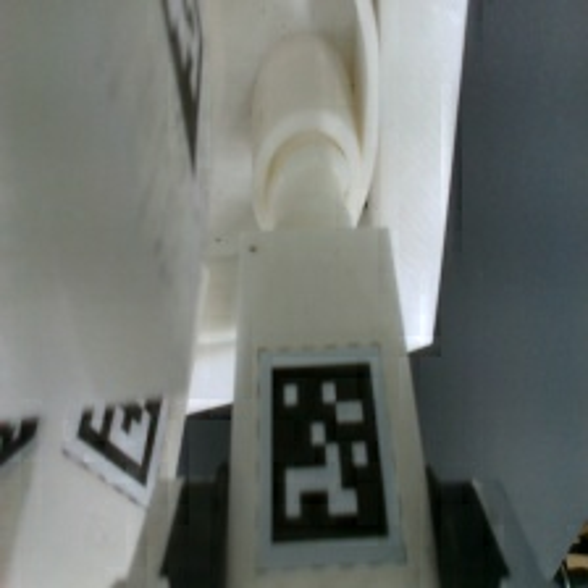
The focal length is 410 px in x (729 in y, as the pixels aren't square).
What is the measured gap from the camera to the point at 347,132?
0.10m

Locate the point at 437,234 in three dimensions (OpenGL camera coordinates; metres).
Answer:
(0.045, 0.010, -0.133)

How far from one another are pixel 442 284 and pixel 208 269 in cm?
10.6

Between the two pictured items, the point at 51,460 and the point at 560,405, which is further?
the point at 560,405

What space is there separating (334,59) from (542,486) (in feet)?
0.89

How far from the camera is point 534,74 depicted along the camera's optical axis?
0.478ft

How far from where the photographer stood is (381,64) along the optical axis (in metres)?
0.10

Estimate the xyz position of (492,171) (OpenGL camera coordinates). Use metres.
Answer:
(0.076, 0.026, -0.164)

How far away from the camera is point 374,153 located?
0.11m

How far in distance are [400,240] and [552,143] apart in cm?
7.4

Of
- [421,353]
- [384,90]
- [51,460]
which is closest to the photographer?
[51,460]

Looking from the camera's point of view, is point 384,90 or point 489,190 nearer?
point 384,90

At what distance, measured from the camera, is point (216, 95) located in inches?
5.16

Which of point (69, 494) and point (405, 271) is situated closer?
point (69, 494)

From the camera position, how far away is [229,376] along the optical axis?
0.16 meters

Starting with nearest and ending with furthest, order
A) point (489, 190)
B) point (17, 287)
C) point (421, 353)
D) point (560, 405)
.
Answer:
point (17, 287) → point (489, 190) → point (421, 353) → point (560, 405)

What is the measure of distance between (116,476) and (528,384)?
0.22 meters

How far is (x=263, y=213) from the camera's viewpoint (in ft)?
0.33

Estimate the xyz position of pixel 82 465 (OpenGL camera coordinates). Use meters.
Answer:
(-0.048, -0.022, -0.093)

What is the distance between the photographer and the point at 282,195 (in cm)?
9.6

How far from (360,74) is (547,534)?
1.105 ft

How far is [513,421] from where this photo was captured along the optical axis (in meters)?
0.26

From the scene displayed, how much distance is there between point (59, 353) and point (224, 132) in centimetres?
9.6
